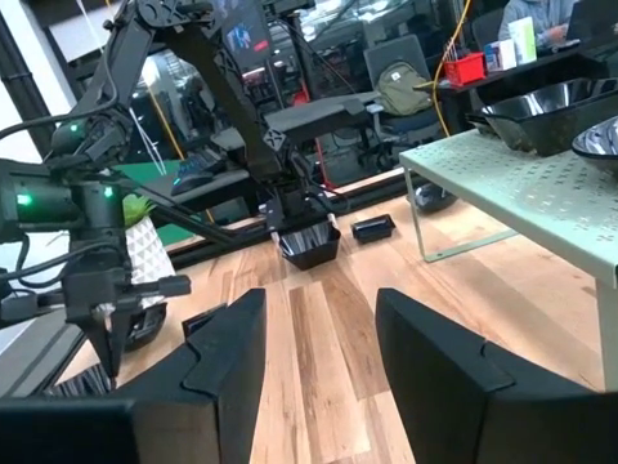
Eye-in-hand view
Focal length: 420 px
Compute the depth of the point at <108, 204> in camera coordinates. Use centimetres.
41.6 cm
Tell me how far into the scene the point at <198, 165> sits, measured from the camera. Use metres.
1.251 m
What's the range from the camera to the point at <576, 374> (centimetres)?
30.5 cm
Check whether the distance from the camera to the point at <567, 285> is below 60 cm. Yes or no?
Yes
